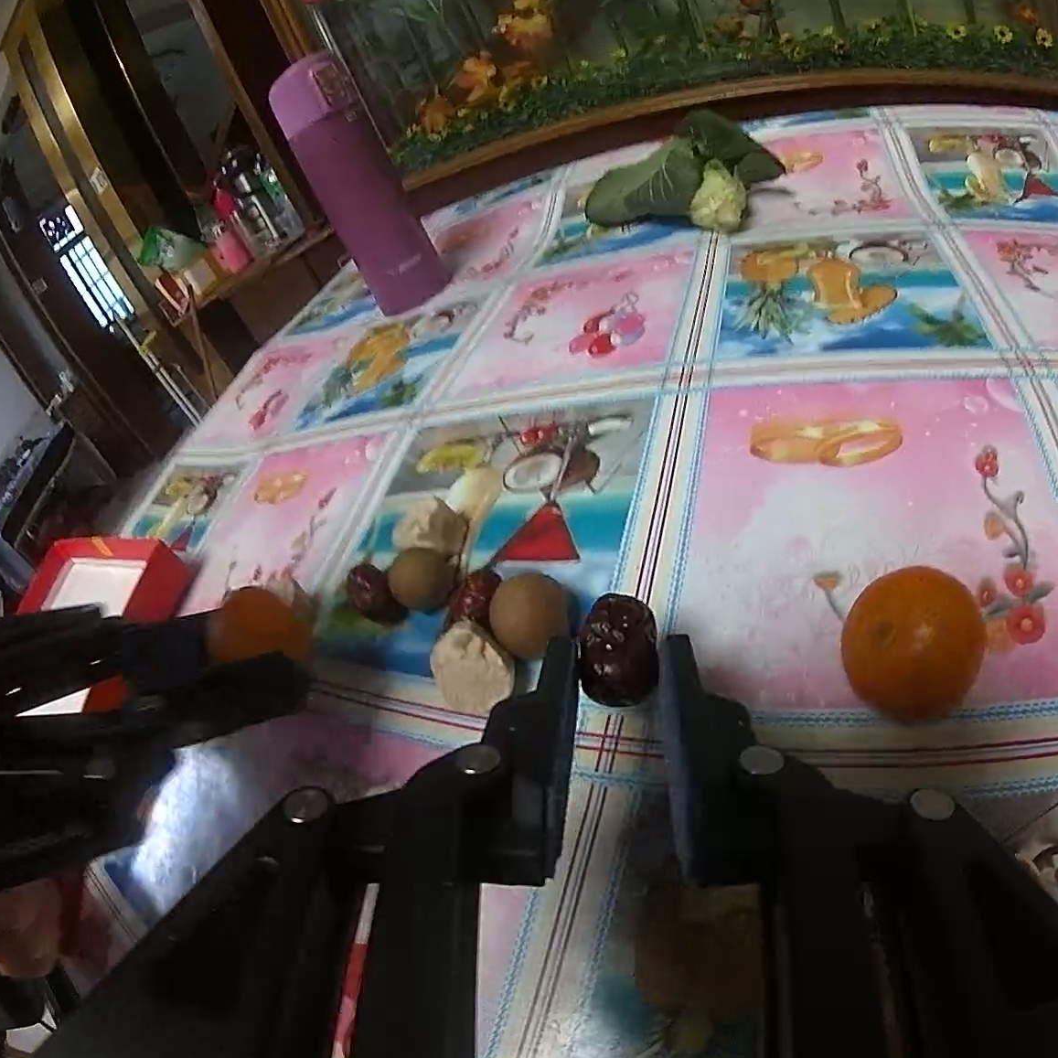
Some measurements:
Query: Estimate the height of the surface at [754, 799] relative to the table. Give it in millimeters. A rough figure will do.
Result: 52 mm
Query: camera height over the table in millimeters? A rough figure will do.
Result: 136 mm
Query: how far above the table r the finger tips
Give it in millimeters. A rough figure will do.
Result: 21 mm
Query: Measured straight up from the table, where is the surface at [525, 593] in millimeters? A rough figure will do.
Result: 19 mm
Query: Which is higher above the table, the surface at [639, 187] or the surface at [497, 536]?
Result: The surface at [639, 187]
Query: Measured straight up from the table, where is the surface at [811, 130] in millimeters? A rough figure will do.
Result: 34 mm
